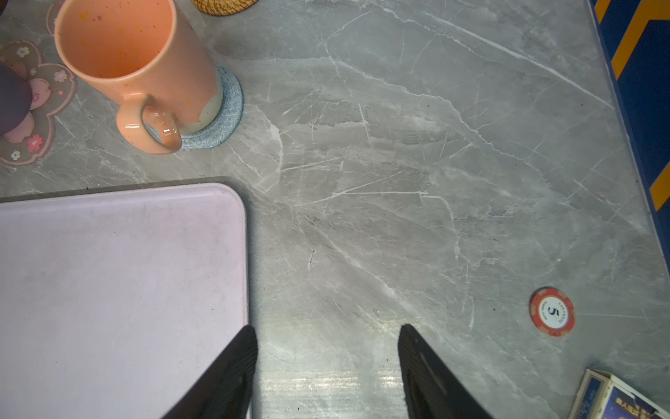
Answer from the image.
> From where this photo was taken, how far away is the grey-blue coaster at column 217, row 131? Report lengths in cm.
25.8
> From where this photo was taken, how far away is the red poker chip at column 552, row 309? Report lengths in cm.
22.1
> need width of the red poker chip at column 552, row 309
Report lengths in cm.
4.0
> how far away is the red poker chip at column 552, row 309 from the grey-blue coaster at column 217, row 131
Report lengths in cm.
37.2
